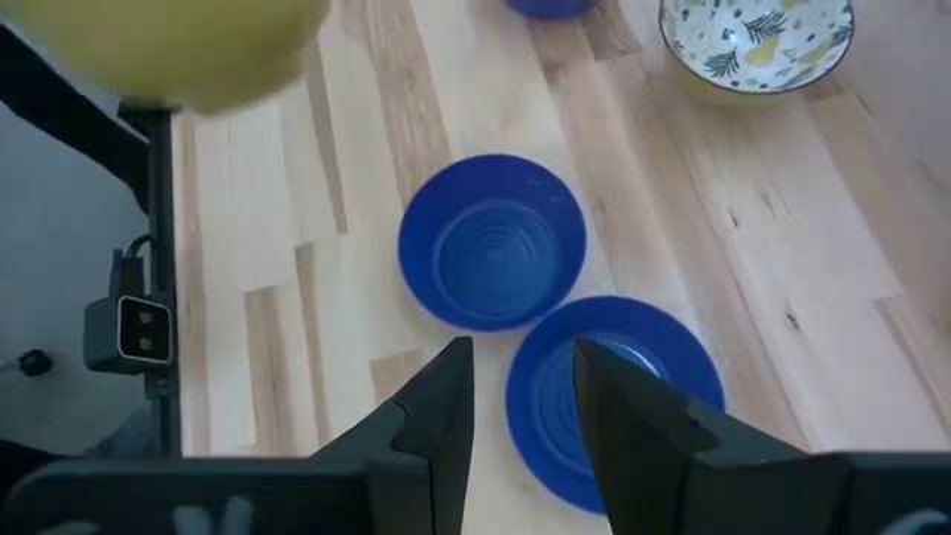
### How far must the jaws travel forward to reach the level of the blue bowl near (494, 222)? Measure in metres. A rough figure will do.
0.24 metres ahead.

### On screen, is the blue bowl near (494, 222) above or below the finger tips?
In the picture, the blue bowl near (494, 222) is above the finger tips.

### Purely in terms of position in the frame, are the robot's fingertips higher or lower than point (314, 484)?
The robot's fingertips are higher in the frame.

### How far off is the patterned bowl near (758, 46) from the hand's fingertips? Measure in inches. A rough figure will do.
14 inches away.

